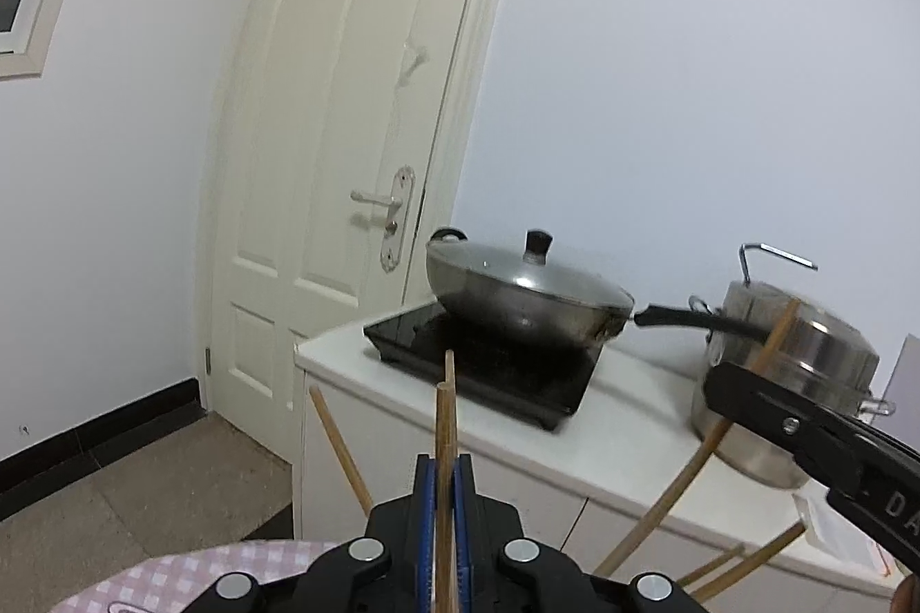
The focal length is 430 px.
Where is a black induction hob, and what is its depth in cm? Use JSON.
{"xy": [534, 385], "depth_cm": 49.6}
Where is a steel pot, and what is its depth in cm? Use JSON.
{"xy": [527, 297], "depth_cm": 48.8}
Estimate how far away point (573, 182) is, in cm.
77.0
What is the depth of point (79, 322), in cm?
100.8
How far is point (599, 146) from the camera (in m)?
0.723
